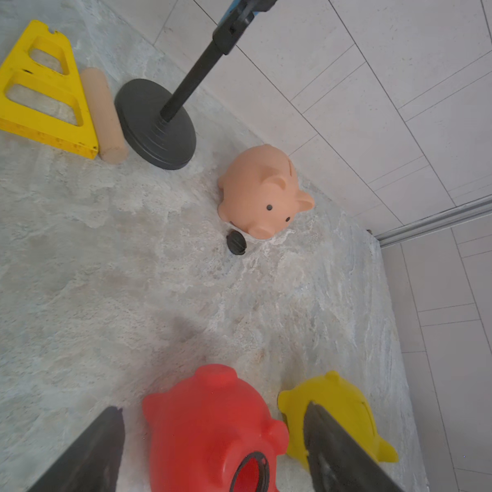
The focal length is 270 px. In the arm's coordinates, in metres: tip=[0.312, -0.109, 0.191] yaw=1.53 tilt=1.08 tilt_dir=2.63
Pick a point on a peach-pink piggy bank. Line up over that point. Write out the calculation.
Peach-pink piggy bank: pixel (264, 191)
Where the gripper would land: (70, 404)
Offset right in the image ≈ 0.150 m
Offset up in the image ≈ 0.215 m
Image right, in the arm's axes = (cos(yaw), sin(yaw)) = (cos(1.53), sin(1.53)) = (0.041, 0.999)
Image up, in the arm's axes = (-sin(yaw), cos(yaw)) = (-0.999, 0.041)
Move = offset right * image right + offset up * image up = 0.150 * (0.041, 0.999) + 0.215 * (-0.999, 0.041) = (-0.209, 0.159) m
Target = tip + move = (0.312, -0.109) + (-0.209, 0.159) = (0.103, 0.050) m
Distance to move = sqrt((-0.209)^2 + 0.159^2) = 0.263 m
Lined up before the move (within 0.02 m)? 0.263 >= 0.02, so no
